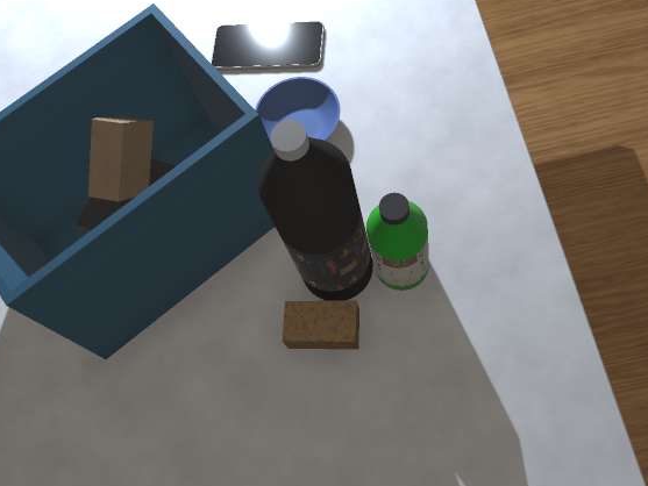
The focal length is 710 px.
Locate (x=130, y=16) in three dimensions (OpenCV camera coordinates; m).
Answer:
(-0.292, -0.342, 1.071)

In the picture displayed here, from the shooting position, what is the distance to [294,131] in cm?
58.4

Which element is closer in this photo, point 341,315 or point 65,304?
point 65,304

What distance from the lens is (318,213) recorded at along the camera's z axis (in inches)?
24.92

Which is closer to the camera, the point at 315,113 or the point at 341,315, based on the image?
the point at 341,315

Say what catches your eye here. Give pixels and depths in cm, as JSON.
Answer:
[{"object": "bowl", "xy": [300, 106], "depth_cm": 96.0}, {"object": "box", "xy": [120, 157], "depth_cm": 76.0}, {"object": "bottle", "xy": [317, 212], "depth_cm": 63.2}, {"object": "phone", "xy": [268, 45], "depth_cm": 100.2}]

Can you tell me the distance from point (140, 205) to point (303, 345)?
25.6 cm

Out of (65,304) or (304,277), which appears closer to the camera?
(65,304)

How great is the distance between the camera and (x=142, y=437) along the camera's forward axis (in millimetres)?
823

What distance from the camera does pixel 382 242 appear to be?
2.414 ft

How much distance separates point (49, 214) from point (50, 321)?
0.222 metres

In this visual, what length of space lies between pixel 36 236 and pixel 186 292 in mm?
219

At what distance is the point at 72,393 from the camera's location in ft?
2.808

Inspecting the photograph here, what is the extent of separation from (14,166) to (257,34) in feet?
1.279

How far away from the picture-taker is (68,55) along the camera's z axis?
1.060 metres

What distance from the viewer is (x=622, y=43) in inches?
72.88

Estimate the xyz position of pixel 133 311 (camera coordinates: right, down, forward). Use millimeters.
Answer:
(-220, 78, 824)

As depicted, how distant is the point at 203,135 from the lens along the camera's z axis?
0.966 metres
